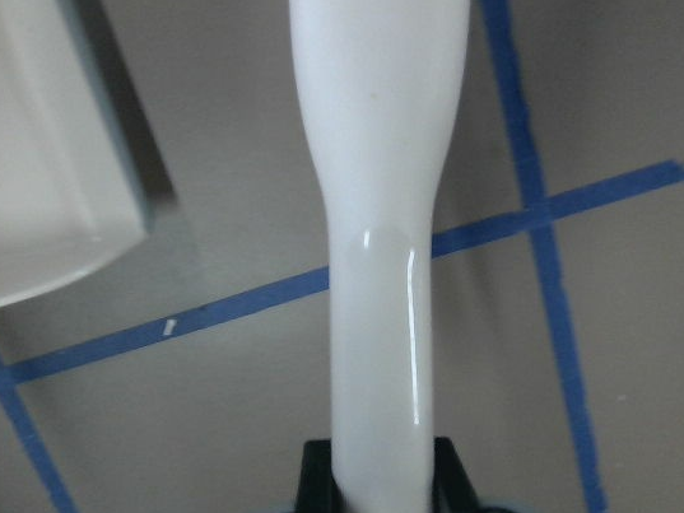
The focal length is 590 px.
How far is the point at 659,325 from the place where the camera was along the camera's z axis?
248 millimetres

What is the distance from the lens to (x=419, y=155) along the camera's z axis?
0.442 feet

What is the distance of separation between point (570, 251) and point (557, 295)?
0.02m

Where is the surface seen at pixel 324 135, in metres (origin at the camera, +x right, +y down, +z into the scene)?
(-0.004, -0.028, 0.137)

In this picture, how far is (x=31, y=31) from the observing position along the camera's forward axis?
21.3cm

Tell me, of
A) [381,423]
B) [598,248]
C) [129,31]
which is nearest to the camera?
[381,423]

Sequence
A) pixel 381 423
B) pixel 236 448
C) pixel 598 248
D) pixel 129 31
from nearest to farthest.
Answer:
pixel 381 423 → pixel 129 31 → pixel 598 248 → pixel 236 448

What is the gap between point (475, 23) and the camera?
214mm

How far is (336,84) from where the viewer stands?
132mm

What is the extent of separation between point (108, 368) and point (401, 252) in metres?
0.17

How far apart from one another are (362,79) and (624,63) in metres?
0.14

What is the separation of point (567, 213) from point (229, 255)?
0.444 feet

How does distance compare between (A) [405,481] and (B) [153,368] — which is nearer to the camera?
(A) [405,481]

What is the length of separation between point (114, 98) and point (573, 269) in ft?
0.63

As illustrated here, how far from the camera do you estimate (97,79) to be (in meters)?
0.22

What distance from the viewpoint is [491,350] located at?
252mm

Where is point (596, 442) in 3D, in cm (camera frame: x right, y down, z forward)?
(11.4, 8.3, 26.5)

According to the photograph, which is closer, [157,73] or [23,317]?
[157,73]

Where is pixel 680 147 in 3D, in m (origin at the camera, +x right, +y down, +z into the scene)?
(0.128, -0.042, 0.226)

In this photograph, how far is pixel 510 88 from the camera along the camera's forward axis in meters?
0.22

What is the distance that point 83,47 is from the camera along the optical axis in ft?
0.71

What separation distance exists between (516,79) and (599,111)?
3.4 centimetres

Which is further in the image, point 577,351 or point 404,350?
point 577,351
